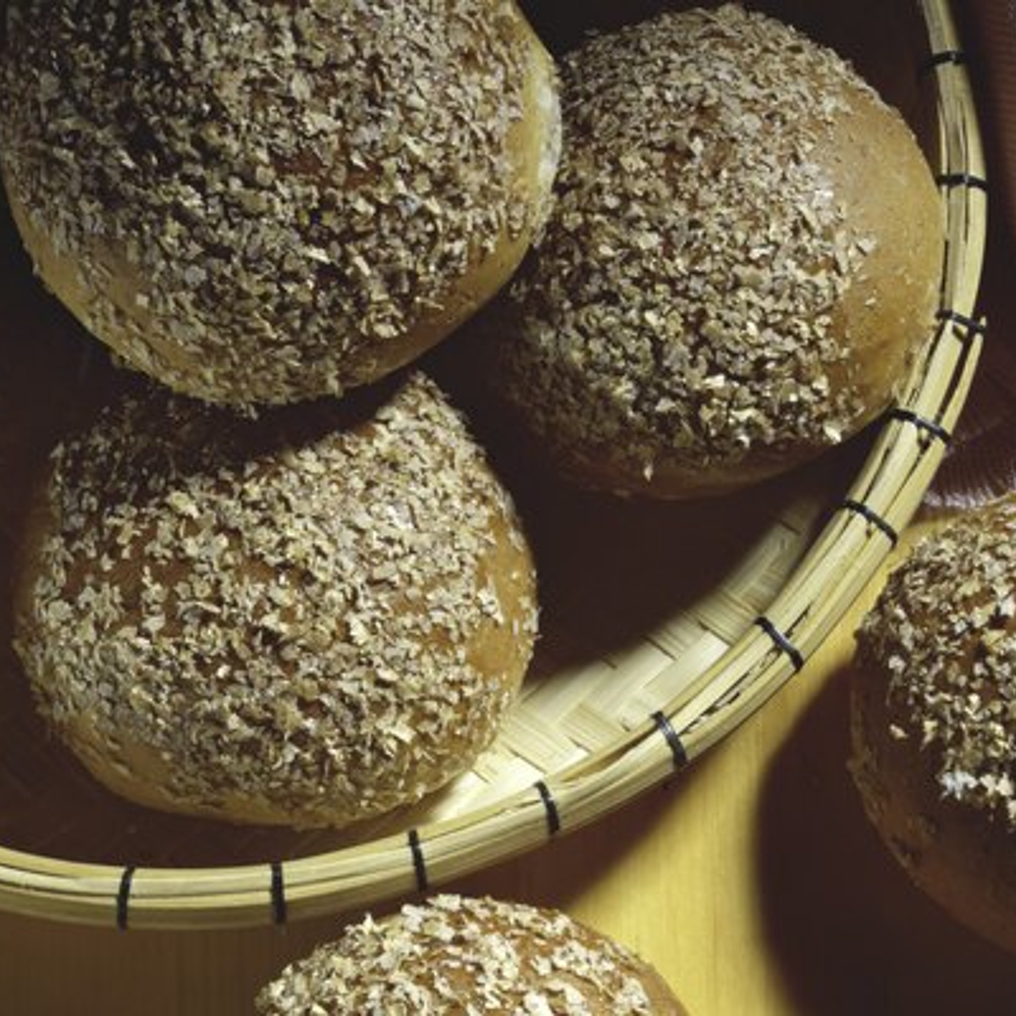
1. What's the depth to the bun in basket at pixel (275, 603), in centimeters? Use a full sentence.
The bun in basket at pixel (275, 603) lies at roughly 47.0 centimeters from the camera.
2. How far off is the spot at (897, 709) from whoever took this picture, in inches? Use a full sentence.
The depth of the spot at (897, 709) is 19.8 inches.
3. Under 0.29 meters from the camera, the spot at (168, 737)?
No
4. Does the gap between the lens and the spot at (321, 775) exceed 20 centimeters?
Yes
